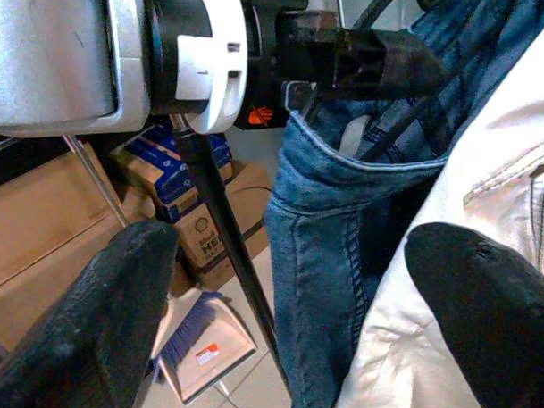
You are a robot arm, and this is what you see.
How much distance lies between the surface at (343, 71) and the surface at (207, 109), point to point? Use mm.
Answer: Just about 56mm.
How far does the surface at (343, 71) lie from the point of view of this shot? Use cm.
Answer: About 14.0cm from the camera.
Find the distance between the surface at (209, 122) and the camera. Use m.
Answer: About 0.146m.
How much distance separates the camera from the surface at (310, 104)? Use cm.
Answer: Looks like 14.9cm.
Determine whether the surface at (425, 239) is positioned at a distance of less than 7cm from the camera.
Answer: No
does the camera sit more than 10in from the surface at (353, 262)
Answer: No
